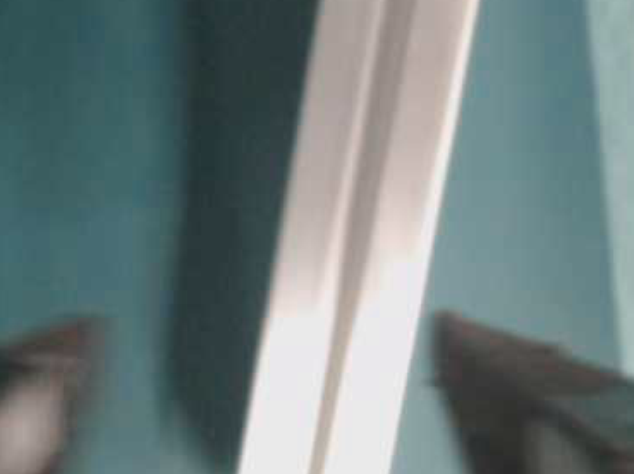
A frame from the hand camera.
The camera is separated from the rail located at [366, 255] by 0.215 m.
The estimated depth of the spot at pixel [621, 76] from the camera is 0.264 m.
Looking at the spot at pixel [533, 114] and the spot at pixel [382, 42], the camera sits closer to the spot at pixel [382, 42].
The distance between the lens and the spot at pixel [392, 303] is 0.214 m.
